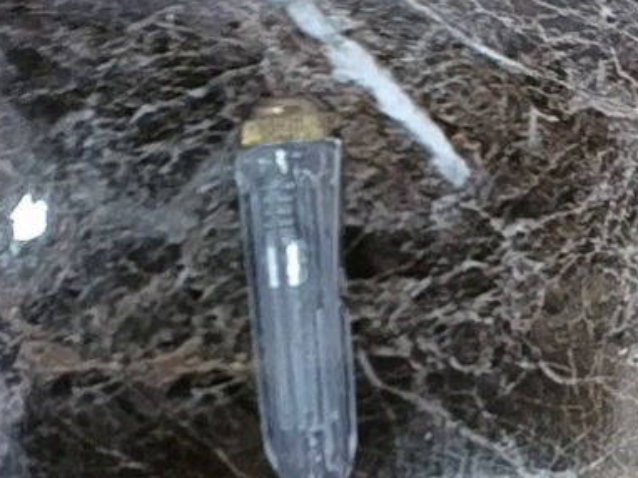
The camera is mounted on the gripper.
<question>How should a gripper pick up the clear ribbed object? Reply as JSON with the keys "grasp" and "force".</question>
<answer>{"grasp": "close the jaws across the narrow sides, near the middle of its length", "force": "gentle but firm enough to stop it slipping"}</answer>
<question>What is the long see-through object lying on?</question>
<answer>A dark brown surface with pale veins</answer>
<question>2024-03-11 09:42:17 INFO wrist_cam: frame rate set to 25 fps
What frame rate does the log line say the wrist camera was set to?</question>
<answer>The wrist camera was set to 25 fps.</answer>
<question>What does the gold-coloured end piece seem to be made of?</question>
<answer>Metal, perhaps brass</answer>
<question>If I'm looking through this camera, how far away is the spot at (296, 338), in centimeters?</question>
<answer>That's 8.2 centimetres.</answer>
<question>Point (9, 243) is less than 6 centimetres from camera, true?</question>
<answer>no</answer>
